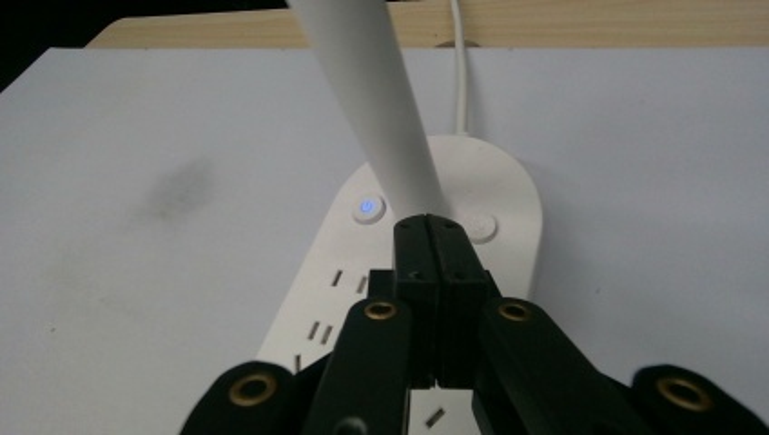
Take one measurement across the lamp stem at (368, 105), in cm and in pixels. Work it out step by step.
Actual size: about 2.1 cm
Endpoints: (345, 117), (410, 85)
Apparent size = sqrt((410 - 345)^2 + (117 - 85)^2) = 72 px
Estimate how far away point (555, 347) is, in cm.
6.2
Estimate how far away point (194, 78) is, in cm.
36.4
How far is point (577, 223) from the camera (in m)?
0.183
